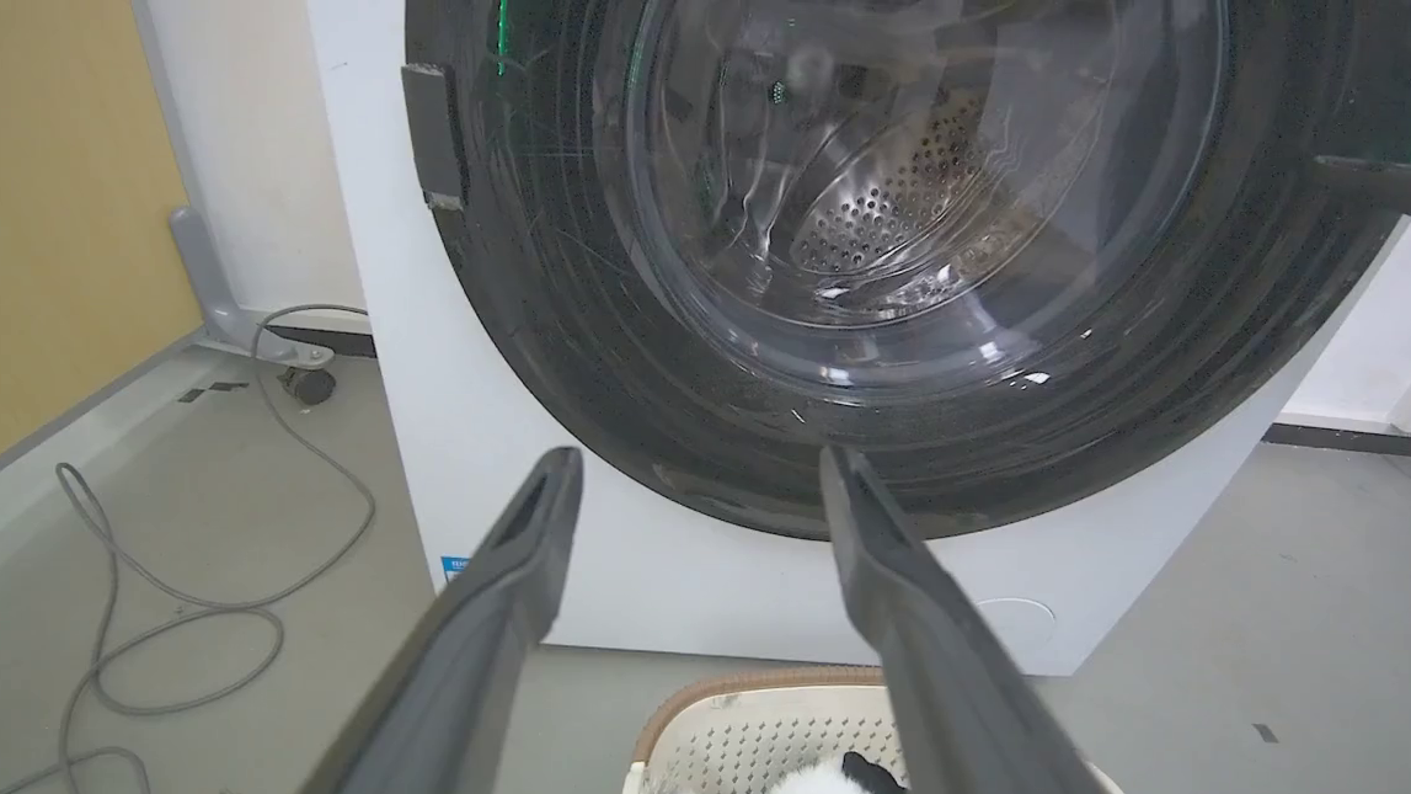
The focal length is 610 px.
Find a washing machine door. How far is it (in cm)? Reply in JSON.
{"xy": [917, 405], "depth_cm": 39.7}
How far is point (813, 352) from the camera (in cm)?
40.9
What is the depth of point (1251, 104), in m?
0.28
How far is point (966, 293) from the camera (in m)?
0.40
